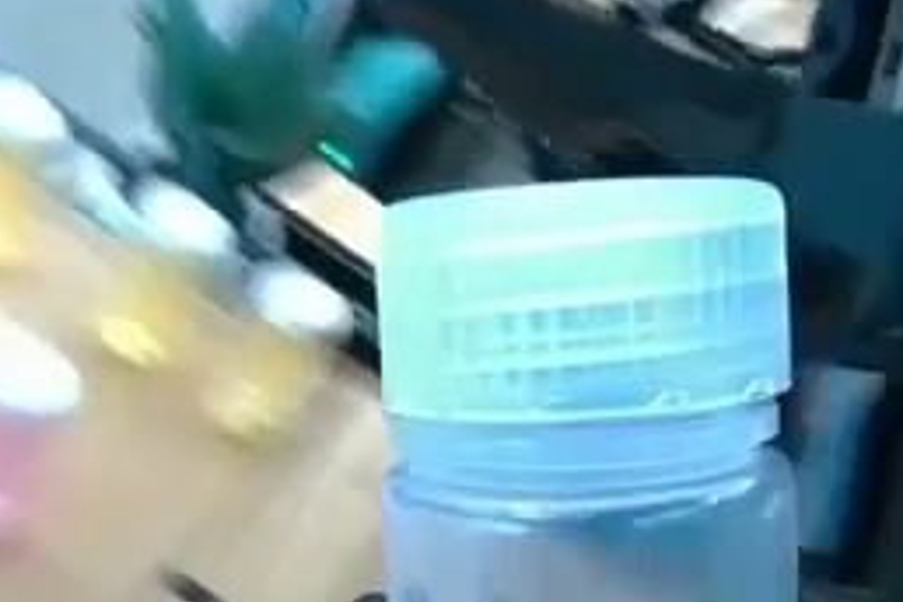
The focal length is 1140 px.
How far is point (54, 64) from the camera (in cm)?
233.5
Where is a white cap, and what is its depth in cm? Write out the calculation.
Position in the image: (582, 295)
Endpoints: (378, 312), (784, 290)
Span in the image = sqrt((784 - 378)^2 + (312 - 290)^2) = 407 px
True span ≈ 3.3 cm
Depth = focal length * true span / span in the image = 1140 * 3.3 / 407 = 9.2 cm
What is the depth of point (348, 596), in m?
0.388
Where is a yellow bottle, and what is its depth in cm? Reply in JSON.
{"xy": [295, 323], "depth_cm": 38.5}
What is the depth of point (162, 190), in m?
0.393
